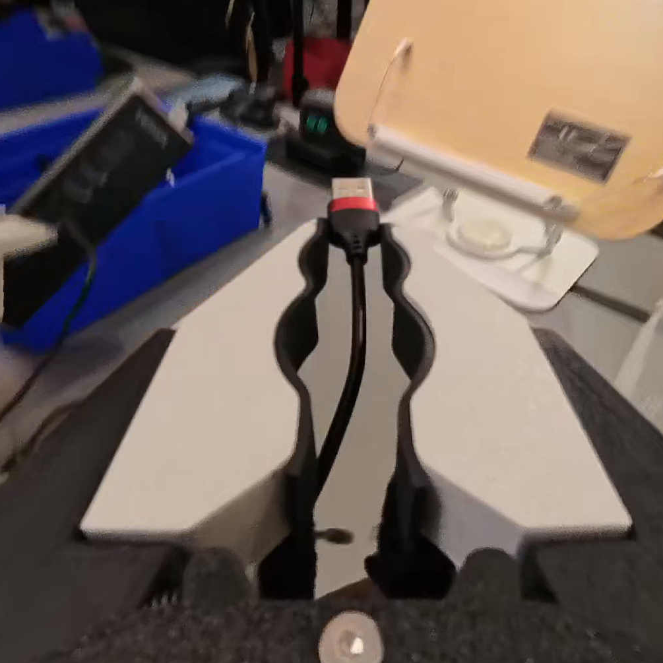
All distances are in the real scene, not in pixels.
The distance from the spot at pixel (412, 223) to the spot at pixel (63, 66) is 27.9 in.
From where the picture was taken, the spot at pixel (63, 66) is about 35.5 in away.
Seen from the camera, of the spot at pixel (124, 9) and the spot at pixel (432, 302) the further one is the spot at pixel (124, 9).
